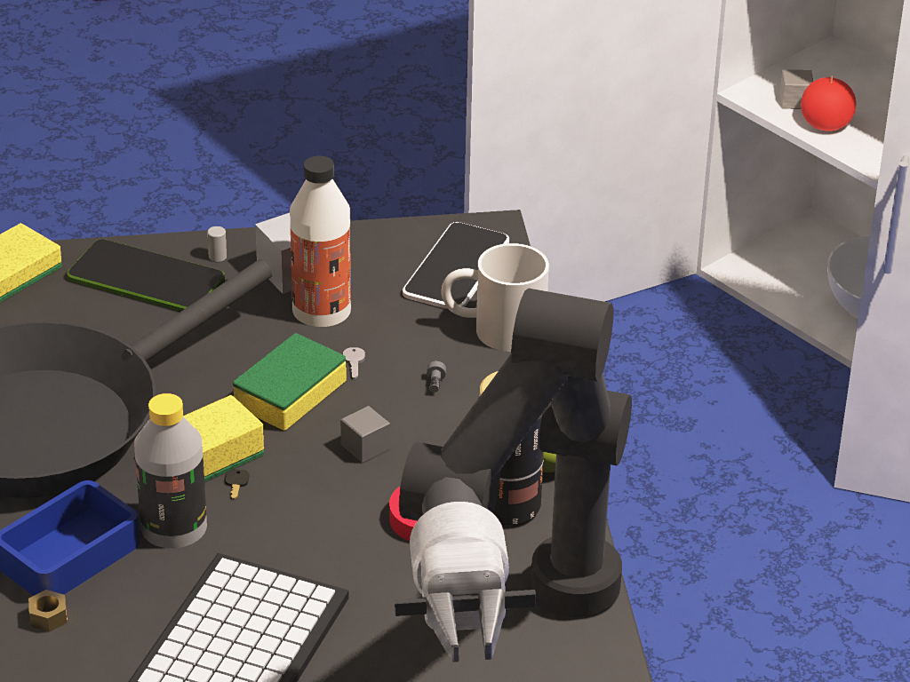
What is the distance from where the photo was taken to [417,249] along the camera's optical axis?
2.703m

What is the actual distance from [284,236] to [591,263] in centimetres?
109.5

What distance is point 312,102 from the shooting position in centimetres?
413.2

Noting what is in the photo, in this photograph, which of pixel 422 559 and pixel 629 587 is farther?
pixel 629 587

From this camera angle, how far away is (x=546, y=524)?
2359mm

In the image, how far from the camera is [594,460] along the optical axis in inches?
85.19

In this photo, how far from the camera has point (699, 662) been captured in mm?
3127

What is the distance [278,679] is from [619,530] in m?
1.206

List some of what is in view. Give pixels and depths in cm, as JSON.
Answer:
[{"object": "sponge", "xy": [290, 381], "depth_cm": 247.0}, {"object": "bottle", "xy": [170, 476], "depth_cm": 227.1}]

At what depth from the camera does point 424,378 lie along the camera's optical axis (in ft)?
8.296

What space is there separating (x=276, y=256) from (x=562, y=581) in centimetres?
55.5

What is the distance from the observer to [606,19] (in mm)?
3404

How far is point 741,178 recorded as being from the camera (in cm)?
371.9

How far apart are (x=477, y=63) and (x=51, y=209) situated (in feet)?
2.819

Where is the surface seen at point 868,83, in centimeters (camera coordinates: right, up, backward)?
(59.0, 36.7, -360.0)

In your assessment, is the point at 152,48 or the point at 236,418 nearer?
the point at 236,418

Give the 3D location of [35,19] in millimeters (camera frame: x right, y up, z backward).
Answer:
(-718, 550, -4326)

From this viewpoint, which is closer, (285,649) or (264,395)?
(285,649)
